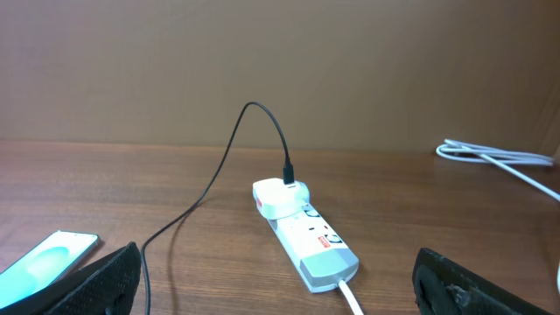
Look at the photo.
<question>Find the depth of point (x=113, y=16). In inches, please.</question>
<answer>21.7 in.</answer>
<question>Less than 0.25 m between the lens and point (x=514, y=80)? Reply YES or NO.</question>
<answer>NO.</answer>
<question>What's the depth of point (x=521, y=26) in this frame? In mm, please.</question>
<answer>513 mm.</answer>
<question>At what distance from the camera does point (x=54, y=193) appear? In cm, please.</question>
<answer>47.3 cm.</answer>
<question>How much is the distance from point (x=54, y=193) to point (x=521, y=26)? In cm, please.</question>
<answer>87.4 cm.</answer>
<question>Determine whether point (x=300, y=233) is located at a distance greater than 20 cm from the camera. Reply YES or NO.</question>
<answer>YES.</answer>
